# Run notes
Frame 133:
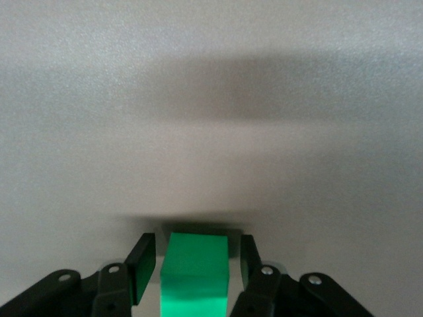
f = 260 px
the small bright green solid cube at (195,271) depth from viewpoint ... 12.8 centimeters
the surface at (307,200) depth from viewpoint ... 15.1 centimeters
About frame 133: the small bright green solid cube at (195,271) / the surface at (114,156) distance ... 7.6 centimeters
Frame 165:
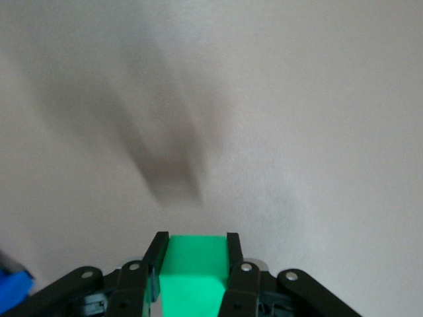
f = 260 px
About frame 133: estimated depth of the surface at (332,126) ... 13.7 centimeters
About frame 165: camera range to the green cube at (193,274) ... 12.8 centimeters
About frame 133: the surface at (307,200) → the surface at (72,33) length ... 15.4 centimeters
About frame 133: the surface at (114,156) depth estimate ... 14.5 centimeters
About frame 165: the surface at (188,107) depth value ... 19.2 centimeters
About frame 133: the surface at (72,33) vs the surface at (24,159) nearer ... the surface at (72,33)
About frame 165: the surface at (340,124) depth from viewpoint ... 19.7 centimeters
